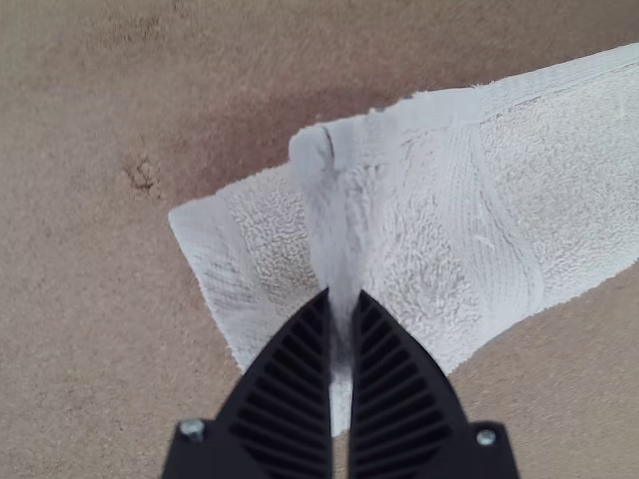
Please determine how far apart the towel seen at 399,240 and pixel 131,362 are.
The segment joining the towel seen at 399,240 and pixel 131,362 has a length of 116 millimeters.

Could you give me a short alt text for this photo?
A black two-fingered gripper pinches a white terry towel lying on a brown surface.

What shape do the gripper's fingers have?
They are wedge-shaped, tapering towards the tips where they pinch.

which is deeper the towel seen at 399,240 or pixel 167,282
Of the towel seen at 399,240 and pixel 167,282, the one farther from the camera is pixel 167,282.

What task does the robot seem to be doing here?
Folding or picking up a towel

